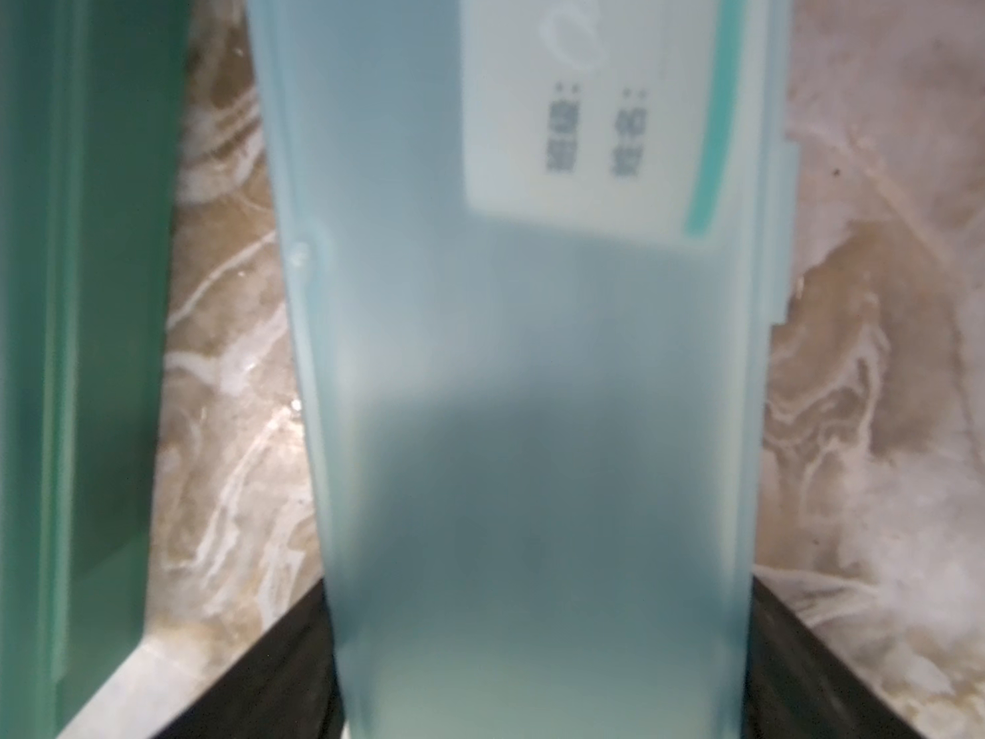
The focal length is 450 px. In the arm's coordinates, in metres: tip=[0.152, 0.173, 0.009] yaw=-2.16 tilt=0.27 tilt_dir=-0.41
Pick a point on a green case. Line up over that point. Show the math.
Green case: pixel (48, 28)
Going straight down, the gripper lands at: (545, 588)
Gap right in the image ≈ -0.062 m
Gap up in the image ≈ 0.092 m
Image right, in the arm's axes = (cos(yaw), sin(yaw)) = (cos(-2.16), sin(-2.16)) = (-0.556, -0.831)
Image up, in the arm's axes = (-sin(yaw), cos(yaw)) = (0.831, -0.556)
Move = gap right × image right + gap up × image up = -0.062 × (-0.556, -0.831) + 0.092 × (0.831, -0.556) = (0.111, 0.000) m
Target = tip + move = (0.152, 0.173) + (0.111, 0.000) = (0.263, 0.173) m
Distance to move = √(0.111² + 0.000²) = 0.111 m
Already lined up (within 0.02 m)? 0.111 ≥ 0.02, so no
